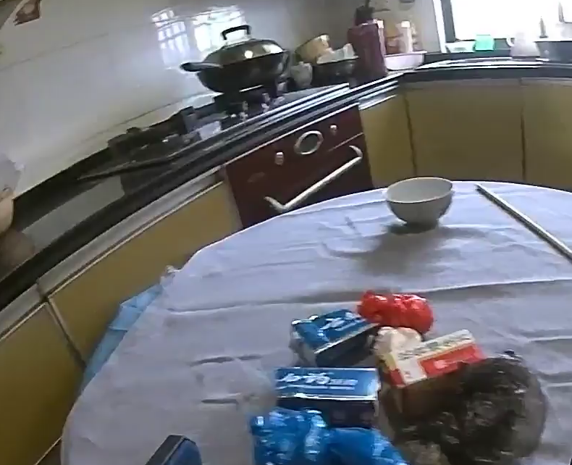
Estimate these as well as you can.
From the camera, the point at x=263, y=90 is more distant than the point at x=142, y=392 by 80.7 centimetres.
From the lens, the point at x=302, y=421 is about 28.9 centimetres away.
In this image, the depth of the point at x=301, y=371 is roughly 36.3 centimetres.
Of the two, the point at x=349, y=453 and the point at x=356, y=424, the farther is the point at x=356, y=424.
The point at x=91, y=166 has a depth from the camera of 120.6 centimetres.
